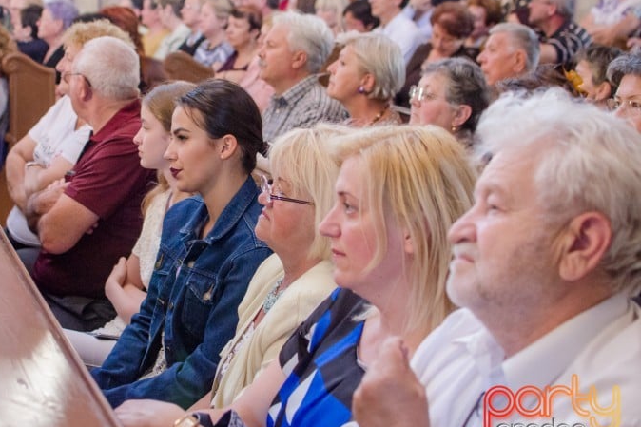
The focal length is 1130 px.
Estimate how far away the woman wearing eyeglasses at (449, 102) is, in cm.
412.1
